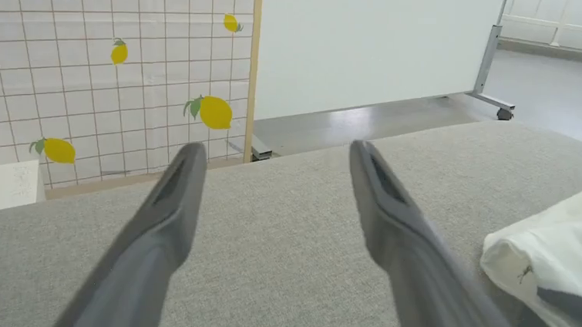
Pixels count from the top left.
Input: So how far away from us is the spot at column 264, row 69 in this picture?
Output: Looks like 110.4 cm.
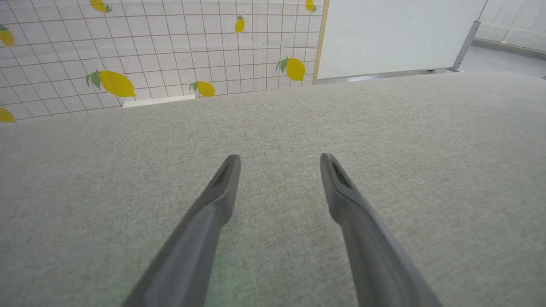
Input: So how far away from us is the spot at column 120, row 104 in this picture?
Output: Looks like 66.9 cm.
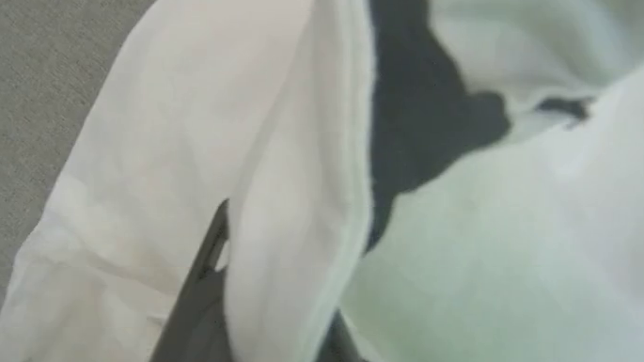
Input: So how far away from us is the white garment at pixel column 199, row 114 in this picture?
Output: Looks like 16.0 cm.
